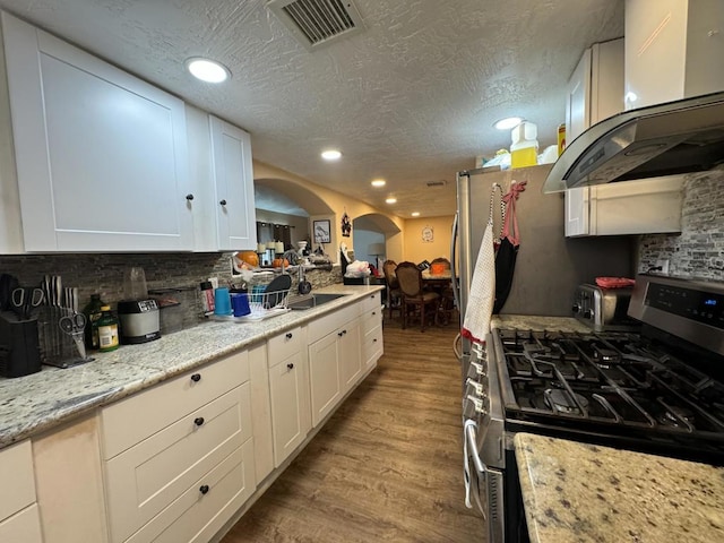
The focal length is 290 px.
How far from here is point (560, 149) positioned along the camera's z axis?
61.7 inches

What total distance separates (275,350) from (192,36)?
1.39m

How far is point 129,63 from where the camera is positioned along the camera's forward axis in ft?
3.98

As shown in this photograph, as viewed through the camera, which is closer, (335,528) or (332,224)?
(335,528)

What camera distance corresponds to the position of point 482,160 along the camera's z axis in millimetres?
2629

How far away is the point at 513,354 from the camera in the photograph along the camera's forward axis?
3.45 ft

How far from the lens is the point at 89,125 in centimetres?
111

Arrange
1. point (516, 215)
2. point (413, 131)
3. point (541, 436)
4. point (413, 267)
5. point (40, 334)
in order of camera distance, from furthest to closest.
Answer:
point (413, 267)
point (413, 131)
point (516, 215)
point (40, 334)
point (541, 436)

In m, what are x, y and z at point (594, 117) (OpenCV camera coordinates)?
(0.97, -0.64, 1.20)

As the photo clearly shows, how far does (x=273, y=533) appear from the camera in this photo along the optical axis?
131 centimetres

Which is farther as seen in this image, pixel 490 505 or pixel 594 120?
pixel 594 120

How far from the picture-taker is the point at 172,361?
1.09 metres

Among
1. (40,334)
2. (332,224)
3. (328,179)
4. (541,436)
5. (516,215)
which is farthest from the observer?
(332,224)

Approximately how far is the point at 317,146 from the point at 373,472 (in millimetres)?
2223

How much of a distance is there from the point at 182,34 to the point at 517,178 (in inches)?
66.1

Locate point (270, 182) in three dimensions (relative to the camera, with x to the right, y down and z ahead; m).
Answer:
(-0.92, -0.90, 2.90)

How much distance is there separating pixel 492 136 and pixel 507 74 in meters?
0.83

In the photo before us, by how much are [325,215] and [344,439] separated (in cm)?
270

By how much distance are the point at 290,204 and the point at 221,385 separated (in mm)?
4759

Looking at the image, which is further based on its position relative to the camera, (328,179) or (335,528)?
(328,179)

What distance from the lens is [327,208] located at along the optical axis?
369 centimetres

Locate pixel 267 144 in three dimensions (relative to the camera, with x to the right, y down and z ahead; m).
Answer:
(-0.70, -0.94, 2.12)

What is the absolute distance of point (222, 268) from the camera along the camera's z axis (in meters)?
2.00
